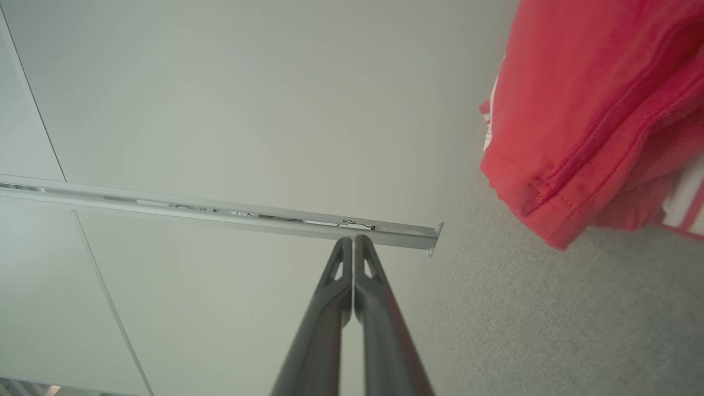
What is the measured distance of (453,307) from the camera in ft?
1.057

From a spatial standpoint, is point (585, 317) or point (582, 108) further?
point (585, 317)

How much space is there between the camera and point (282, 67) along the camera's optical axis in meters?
0.557

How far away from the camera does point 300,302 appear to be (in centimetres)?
90.4

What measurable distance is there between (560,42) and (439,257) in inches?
12.18

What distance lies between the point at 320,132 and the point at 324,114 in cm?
4.3

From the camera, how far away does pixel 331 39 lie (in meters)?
0.532

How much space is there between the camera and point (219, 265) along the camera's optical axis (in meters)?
0.832

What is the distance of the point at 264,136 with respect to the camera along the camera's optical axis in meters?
0.631

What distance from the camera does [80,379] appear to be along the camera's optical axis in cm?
124.6

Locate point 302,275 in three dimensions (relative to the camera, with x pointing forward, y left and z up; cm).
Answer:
(84.1, 15.2, -17.0)

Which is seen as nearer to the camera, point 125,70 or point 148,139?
point 125,70

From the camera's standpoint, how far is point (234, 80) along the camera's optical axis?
56.7 centimetres

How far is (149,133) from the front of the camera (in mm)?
625

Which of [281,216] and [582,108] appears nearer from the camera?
[582,108]

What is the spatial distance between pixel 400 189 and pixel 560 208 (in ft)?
1.935

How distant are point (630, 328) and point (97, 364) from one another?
1.760 meters

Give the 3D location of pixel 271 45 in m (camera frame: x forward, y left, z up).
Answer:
(0.536, 0.160, 0.354)

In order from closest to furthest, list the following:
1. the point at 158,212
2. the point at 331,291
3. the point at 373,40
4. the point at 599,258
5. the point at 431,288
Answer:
the point at 331,291 < the point at 599,258 < the point at 431,288 < the point at 373,40 < the point at 158,212

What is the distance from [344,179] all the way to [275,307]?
20.67 inches

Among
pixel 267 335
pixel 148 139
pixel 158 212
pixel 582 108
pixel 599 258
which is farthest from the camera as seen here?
pixel 267 335

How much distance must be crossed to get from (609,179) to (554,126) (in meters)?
0.035

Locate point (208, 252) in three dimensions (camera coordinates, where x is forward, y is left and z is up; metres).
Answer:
(0.804, 0.427, -0.094)
